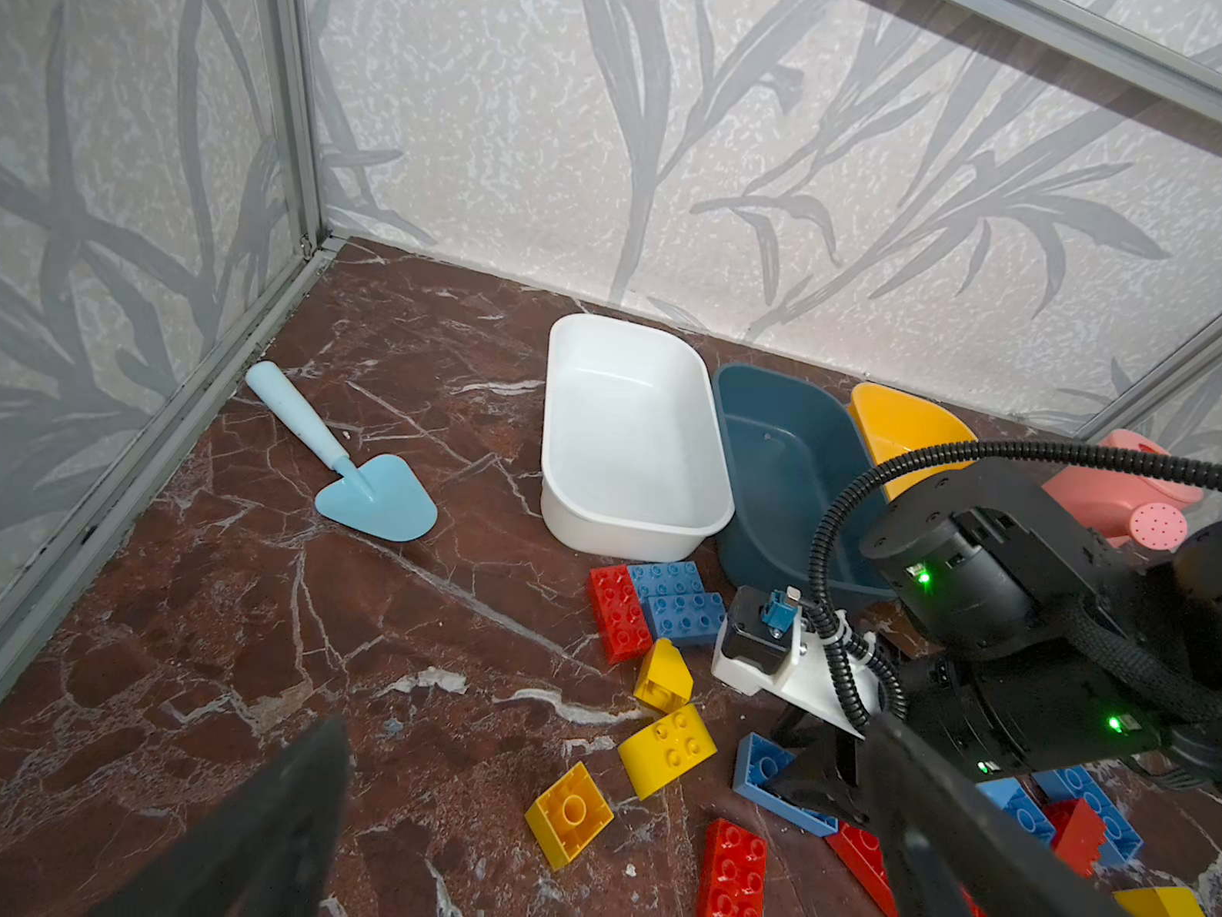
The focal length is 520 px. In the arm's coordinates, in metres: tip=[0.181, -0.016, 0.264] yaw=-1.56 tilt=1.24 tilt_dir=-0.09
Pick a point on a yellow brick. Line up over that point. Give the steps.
Yellow brick: at (669, 745)
Going straight down, the gripper lands at: (461, 906)
Offset right in the image ~ 0.118 m
Offset up in the image ~ 0.076 m
Image right, in the arm's axes = (cos(yaw), sin(yaw)) = (cos(-1.56), sin(-1.56)) = (0.011, -1.000)
Image up, in the arm's axes = (-sin(yaw), cos(yaw)) = (1.000, 0.011)
Move = offset right * image right + offset up * image up = 0.118 * (0.011, -1.000) + 0.076 * (1.000, 0.011) = (0.077, -0.117) m
New position = tip + move = (0.181, -0.016) + (0.077, -0.117) = (0.258, -0.133) m
Length of the move = sqrt(0.077**2 + (-0.117)**2) = 0.140 m
Already lined up (within 0.02 m)? 0.140 >= 0.02, so no
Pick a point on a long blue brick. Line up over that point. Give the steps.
Long blue brick: at (767, 758)
Going straight down, the gripper lands at: (461, 906)
Offset right in the image ~ 0.188 m
Offset up in the image ~ 0.073 m
Image right, in the arm's axes = (cos(yaw), sin(yaw)) = (cos(-1.56), sin(-1.56)) = (0.011, -1.000)
Image up, in the arm's axes = (-sin(yaw), cos(yaw)) = (1.000, 0.011)
Move = offset right * image right + offset up * image up = 0.188 * (0.011, -1.000) + 0.073 * (1.000, 0.011) = (0.075, -0.187) m
New position = tip + move = (0.181, -0.016) + (0.075, -0.187) = (0.256, -0.203) m
Length of the move = sqrt(0.075**2 + (-0.187)**2) = 0.201 m
Already lined up (within 0.02 m)? 0.201 >= 0.02, so no
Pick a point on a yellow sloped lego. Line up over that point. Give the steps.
Yellow sloped lego: at (664, 681)
Going straight down, the gripper lands at: (461, 906)
Offset right in the image ~ 0.113 m
Offset up in the image ~ 0.110 m
Image right, in the arm's axes = (cos(yaw), sin(yaw)) = (cos(-1.56), sin(-1.56)) = (0.011, -1.000)
Image up, in the arm's axes = (-sin(yaw), cos(yaw)) = (1.000, 0.011)
Move = offset right * image right + offset up * image up = 0.113 * (0.011, -1.000) + 0.110 * (1.000, 0.011) = (0.111, -0.112) m
New position = tip + move = (0.181, -0.016) + (0.111, -0.112) = (0.292, -0.128) m
Length of the move = sqrt(0.111**2 + (-0.112)**2) = 0.158 m
Already lined up (within 0.02 m)? 0.158 >= 0.02, so no
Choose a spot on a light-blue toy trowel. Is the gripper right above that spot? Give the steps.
Light-blue toy trowel: at (377, 498)
Going straight down, the gripper lands at: (461, 906)
Offset right in the image ~ -0.106 m
Offset up in the image ~ 0.230 m
Image right, in the arm's axes = (cos(yaw), sin(yaw)) = (cos(-1.56), sin(-1.56)) = (0.011, -1.000)
Image up, in the arm's axes = (-sin(yaw), cos(yaw)) = (1.000, 0.011)
Move = offset right * image right + offset up * image up = -0.106 * (0.011, -1.000) + 0.230 * (1.000, 0.011) = (0.229, 0.109) m
New position = tip + move = (0.181, -0.016) + (0.229, 0.109) = (0.410, 0.093) m
Length of the move = sqrt(0.229**2 + 0.109**2) = 0.254 m
Lined up (within 0.02 m)? 0.254 >= 0.02, so no
